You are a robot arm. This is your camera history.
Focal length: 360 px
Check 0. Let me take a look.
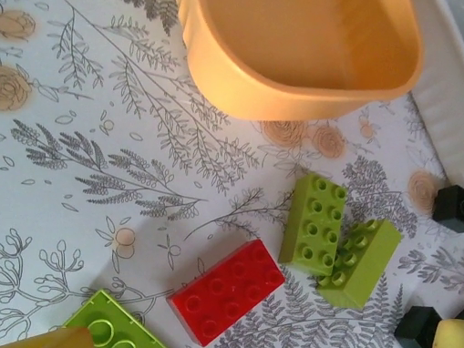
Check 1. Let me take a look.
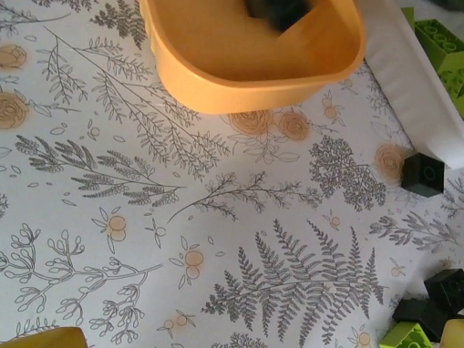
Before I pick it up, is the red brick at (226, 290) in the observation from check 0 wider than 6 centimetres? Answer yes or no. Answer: no
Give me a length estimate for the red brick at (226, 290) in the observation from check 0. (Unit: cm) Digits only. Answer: 6.3
